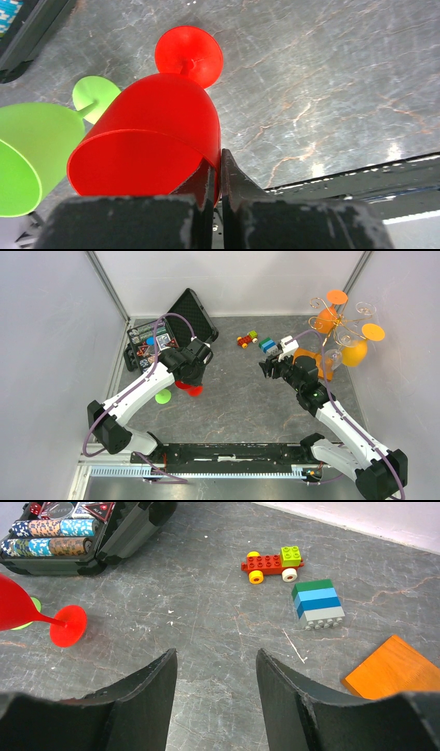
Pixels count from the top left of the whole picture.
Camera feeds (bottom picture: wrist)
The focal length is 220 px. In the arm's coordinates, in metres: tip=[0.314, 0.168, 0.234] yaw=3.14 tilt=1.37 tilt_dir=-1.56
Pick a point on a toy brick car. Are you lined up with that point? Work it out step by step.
Toy brick car: pixel (270, 562)
Going straight down, the gripper lands at: (226, 704)
Gap right in the picture ≈ 0.089 m
Gap up in the picture ≈ 0.249 m
Picture right, in the arm's axes = (cos(yaw), sin(yaw)) = (cos(3.14), sin(3.14)) = (-1.000, 0.002)
Picture up, in the arm's axes = (-sin(yaw), cos(yaw)) = (-0.002, -1.000)
Move = gap right × picture right + gap up × picture up = 0.089 × (-1.000, 0.002) + 0.249 × (-0.002, -1.000) = (-0.089, -0.249) m
New position = tip + move = (0.314, 0.168) + (-0.089, -0.249) = (0.225, -0.081) m
Distance to move = √((-0.089)² + (-0.249)²) = 0.264 m
Lined up (within 0.02 m)? 0.264 ≥ 0.02, so no
